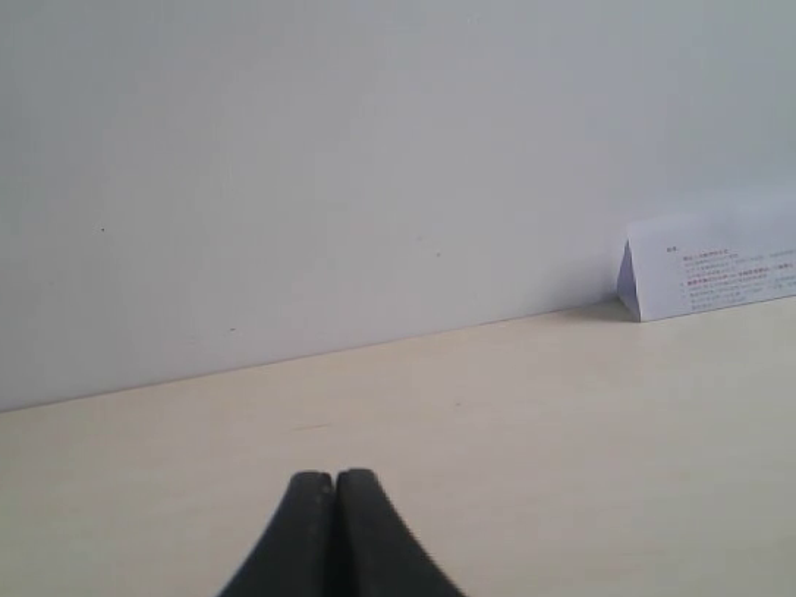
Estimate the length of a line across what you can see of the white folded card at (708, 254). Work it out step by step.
Physical span: about 10.5 cm
Edge pixels: (699, 197), (717, 308)
Apparent span = sqrt((717 - 699)^2 + (308 - 197)^2) = 112 px
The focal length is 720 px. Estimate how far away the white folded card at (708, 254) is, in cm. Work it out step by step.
Depth = focal length * physical span / apparent span = 720 * 10.5 / 112 = 67.5 cm
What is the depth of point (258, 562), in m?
0.087
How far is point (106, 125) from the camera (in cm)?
61.8
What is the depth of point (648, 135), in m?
0.646
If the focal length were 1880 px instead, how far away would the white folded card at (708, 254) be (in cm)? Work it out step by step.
Depth = focal length * physical span / apparent span = 1880 * 10.5 / 112 = 176.2 cm
